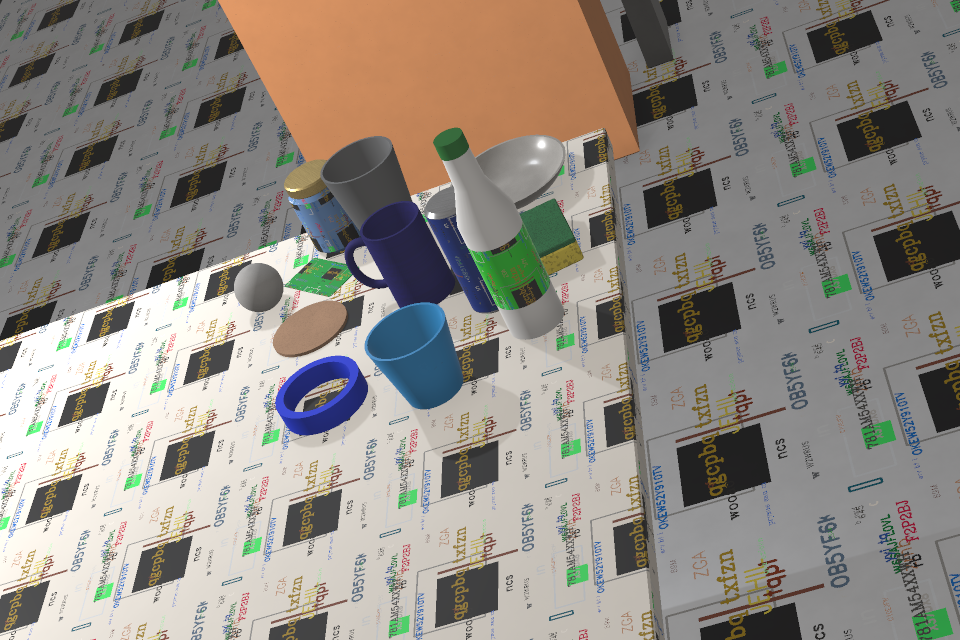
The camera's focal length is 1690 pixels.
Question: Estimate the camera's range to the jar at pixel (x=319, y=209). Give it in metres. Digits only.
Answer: 1.96

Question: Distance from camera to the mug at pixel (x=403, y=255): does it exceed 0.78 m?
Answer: yes

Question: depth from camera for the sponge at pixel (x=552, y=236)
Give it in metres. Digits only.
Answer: 1.78

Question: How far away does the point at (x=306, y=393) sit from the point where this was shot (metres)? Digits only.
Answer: 1.79

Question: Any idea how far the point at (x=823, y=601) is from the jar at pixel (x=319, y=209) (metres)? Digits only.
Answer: 0.79

